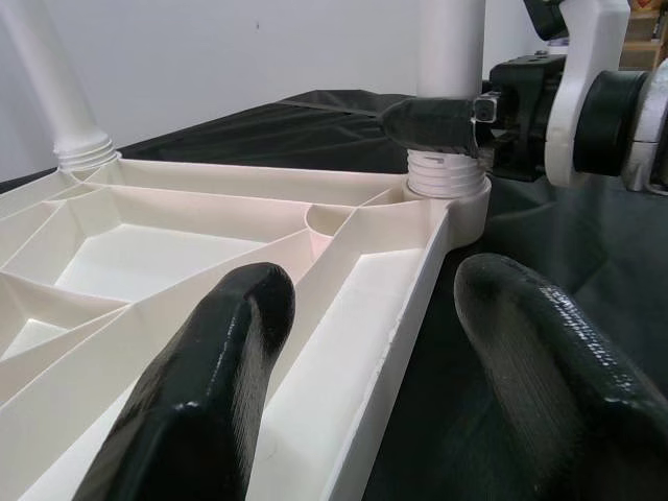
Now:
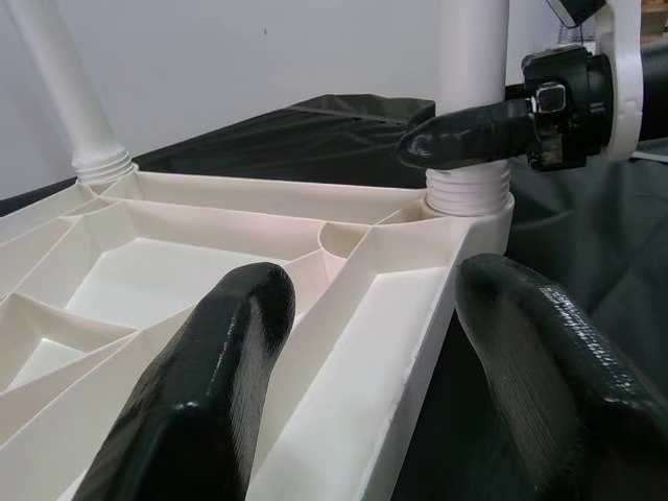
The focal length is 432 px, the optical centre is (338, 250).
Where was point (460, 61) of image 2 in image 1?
[446, 48]
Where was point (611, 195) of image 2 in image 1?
[593, 189]
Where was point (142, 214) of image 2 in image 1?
[128, 199]
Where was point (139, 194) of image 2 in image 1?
[126, 180]
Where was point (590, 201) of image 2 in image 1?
[573, 195]
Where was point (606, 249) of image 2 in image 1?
[587, 240]
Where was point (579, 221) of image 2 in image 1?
[562, 213]
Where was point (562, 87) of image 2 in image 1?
moved
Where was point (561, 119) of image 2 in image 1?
moved
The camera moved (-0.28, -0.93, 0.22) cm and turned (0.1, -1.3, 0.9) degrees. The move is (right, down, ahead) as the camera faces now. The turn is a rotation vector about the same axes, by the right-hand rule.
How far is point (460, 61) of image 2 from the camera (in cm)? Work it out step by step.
Match in image 1: (446, 48)
Lens distortion: small
With the camera's turn undone = (446, 48) rotated by (-0.1, 1.3, -0.9) degrees = (453, 46)
Shift in y = 46 - 61 = -15 px
Pixels from centre = 46 - 250 = -204 px
Depth = (focal length · move down - pixels from centre · move ahead) / shift = (432 · (-0.93) - (-204) · 0.22) / (-15) = (-401.76 - (-44.88)) / (-15) = -356.88 / (-15) = 23.8 cm
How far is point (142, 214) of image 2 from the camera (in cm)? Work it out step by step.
Match in image 1: (128, 199)
Lens distortion: small
With the camera's turn undone = (128, 199) rotated by (-0.1, 1.3, -0.9) degrees = (139, 203)
Shift in y = 203 - 214 = -11 px
Pixels from centre = 203 - 250 = -47 px
Depth = (focal length · move down - pixels from centre · move ahead) / shift = (432 · (-0.93) - (-47) · 0.22) / (-11) = (-401.76 - (-10.34)) / (-11) = -391.42 / (-11) = 35.6 cm
